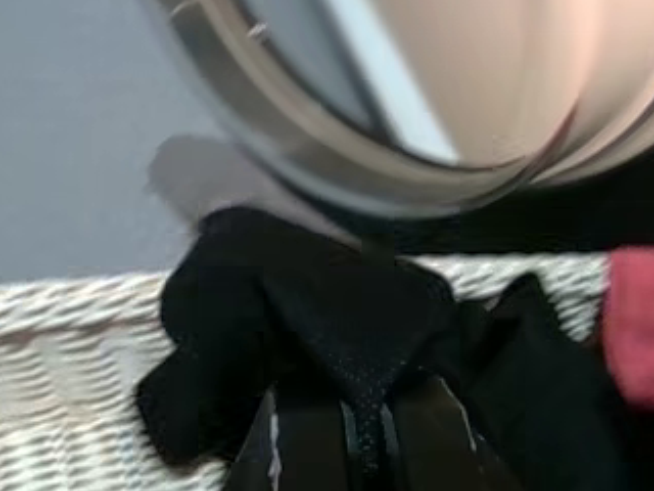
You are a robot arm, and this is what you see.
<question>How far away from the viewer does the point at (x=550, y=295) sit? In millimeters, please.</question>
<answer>Estimated at 327 millimeters.</answer>
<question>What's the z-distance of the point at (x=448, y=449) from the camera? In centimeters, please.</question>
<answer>Around 9.2 centimeters.</answer>
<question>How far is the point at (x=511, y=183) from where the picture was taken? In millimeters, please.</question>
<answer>Somewhere near 384 millimeters.</answer>
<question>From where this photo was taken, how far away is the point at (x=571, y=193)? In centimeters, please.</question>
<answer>It's roughly 42.0 centimeters from the lens.</answer>
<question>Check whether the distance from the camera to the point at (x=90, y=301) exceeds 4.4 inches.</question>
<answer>Yep</answer>
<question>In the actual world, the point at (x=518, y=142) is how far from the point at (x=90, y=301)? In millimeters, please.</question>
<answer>About 203 millimeters apart.</answer>
